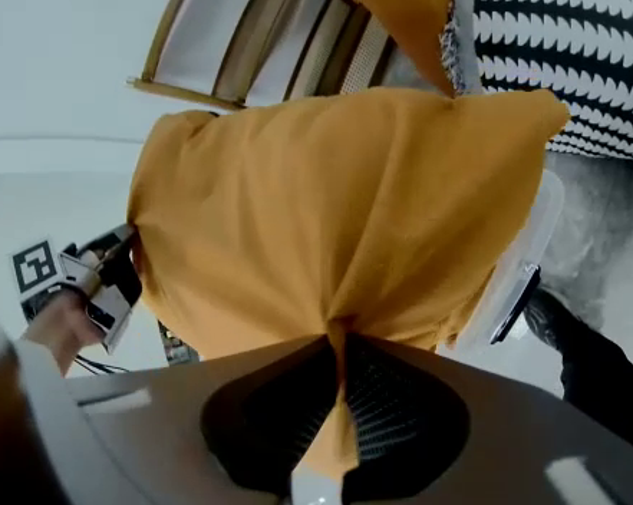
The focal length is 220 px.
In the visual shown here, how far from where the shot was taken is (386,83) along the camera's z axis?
2.022ft

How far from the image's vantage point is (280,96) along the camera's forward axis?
753mm

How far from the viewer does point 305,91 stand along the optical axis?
0.78m

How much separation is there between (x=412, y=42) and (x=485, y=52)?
11.7 cm

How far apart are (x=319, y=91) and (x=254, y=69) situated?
48.6 centimetres

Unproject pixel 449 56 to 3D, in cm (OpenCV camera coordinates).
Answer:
(19.1, -29.4, 21.2)

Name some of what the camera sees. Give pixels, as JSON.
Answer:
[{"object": "clear plastic storage bin", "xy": [528, 251]}]

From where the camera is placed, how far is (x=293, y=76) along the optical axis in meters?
0.72

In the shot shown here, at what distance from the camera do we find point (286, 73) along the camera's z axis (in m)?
0.71

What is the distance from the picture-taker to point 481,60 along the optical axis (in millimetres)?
189

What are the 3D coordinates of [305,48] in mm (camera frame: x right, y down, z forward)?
(-75, -816, 668)

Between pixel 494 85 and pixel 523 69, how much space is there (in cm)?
6.0

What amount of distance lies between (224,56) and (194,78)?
0.13 m

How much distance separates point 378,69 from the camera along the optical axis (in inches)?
23.15

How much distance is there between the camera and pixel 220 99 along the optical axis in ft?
1.43
